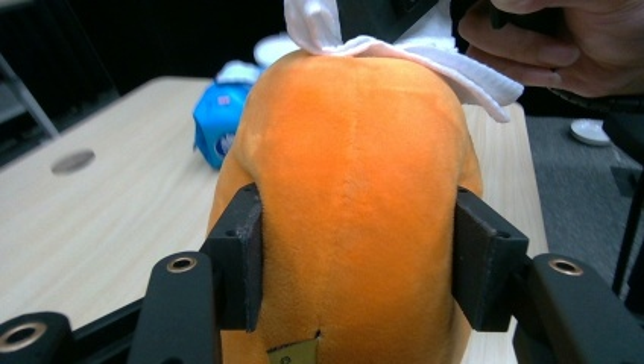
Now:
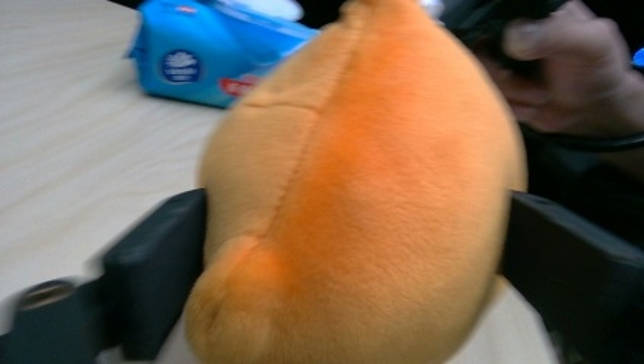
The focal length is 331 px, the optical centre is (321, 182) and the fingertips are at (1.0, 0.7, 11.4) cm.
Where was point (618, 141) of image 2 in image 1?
out of view
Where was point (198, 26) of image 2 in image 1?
[233, 111]
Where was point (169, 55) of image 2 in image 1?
[221, 138]
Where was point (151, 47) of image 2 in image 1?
[206, 137]
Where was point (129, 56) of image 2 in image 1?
[195, 147]
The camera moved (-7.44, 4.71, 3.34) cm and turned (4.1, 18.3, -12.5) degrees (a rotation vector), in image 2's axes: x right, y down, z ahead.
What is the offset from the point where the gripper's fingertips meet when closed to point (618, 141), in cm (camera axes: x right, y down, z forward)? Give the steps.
Same point in image 1: out of view, so can't triangulate
Depth by eye ≈ 23.1 cm
Right of the camera ≈ 21.0 cm
Down from the camera ≈ -2.9 cm
From the fingertips = (right, down, depth) - fingertips = (21.0, -2.9, 23.1) - (1.0, 0.7, 11.4) = (20.0, -3.6, 11.7) cm
If I closed now, would that point be between the fingertips? no
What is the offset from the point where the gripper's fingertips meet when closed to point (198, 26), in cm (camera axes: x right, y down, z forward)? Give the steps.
Same point in image 1: (233, 111)
Lens distortion: small
Without the rotation = (233, 111) rotated by (-4.1, -18.3, 12.5) degrees = (127, 95)
Shift in x = 127 - 198 = -71 px
Pixels from centre = 127 - 321 = -194 px
Depth = (focal length · move right - pixels from centre · move ahead) / shift = (331 · (-7.44) - (-194) · 3.34) / (-71) = (-2462.64 - (-647.96)) / (-71) = -1814.68 / (-71) = 25.6 cm
Right of the camera = (x - centre x) · depth / focal length = (198 - 321) · 25.6 / 331 = -9.5 cm
Down from the camera = (y - centre y) · depth / focal length = (26 - 182) · 25.6 / 331 = -12.1 cm
From the fingertips = (right, down, depth) - fingertips = (-9.5, -12.1, 25.6) - (1.0, 0.7, 11.4) = (-10.5, -12.8, 14.2) cm
If I closed now, would that point be between the fingertips? no
